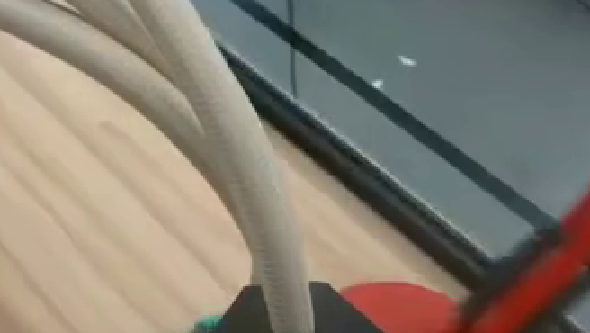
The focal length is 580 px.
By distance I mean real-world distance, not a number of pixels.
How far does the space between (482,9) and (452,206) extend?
988 millimetres

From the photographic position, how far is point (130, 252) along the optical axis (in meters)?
0.38

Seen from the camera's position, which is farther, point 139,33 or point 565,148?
point 565,148

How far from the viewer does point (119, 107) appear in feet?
1.52

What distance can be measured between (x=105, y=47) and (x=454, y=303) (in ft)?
1.13

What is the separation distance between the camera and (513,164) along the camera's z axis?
1.82m

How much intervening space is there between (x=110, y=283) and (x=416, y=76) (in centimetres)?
173.8

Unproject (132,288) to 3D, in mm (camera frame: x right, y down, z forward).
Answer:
(-106, 79, 365)

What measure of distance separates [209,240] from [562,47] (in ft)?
7.11

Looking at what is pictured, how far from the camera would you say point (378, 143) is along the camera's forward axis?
68.81 inches

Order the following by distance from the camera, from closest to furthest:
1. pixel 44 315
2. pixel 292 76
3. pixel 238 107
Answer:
1. pixel 238 107
2. pixel 44 315
3. pixel 292 76

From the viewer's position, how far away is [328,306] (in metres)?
0.09

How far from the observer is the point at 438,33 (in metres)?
2.17

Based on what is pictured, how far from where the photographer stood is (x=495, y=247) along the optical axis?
1595mm

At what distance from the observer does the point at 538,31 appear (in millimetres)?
2299

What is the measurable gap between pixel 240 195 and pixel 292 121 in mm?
402

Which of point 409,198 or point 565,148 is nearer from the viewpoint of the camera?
point 409,198

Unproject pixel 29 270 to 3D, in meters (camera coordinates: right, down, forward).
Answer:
(-0.172, 0.067, 0.356)

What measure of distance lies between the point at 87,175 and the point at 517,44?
6.827 ft

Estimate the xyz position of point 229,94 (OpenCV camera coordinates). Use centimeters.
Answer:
(-0.9, -0.9, 7.7)

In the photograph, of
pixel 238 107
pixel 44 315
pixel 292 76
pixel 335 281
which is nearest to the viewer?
pixel 238 107

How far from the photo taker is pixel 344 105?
182.4cm

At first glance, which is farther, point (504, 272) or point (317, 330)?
point (504, 272)
